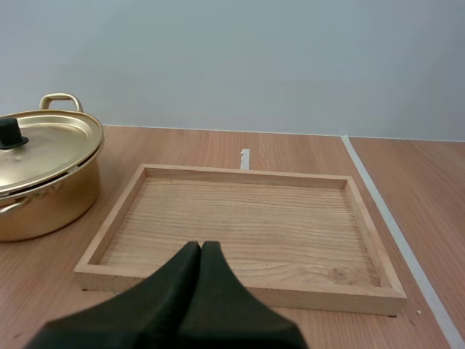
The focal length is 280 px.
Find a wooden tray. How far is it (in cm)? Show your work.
Pixel: (298, 235)
Edge pixels: (102, 226), (383, 246)
Size in pixels = sqrt((383 - 102)^2 + (246 - 226)^2) = 282 px
True size ≈ 26.0 cm
Distance from the camera = focal length * true size / size in pixels = 280 * 26.0 / 282 = 25.8 cm
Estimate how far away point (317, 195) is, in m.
0.332
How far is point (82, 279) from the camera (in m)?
0.231
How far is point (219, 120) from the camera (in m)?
0.475
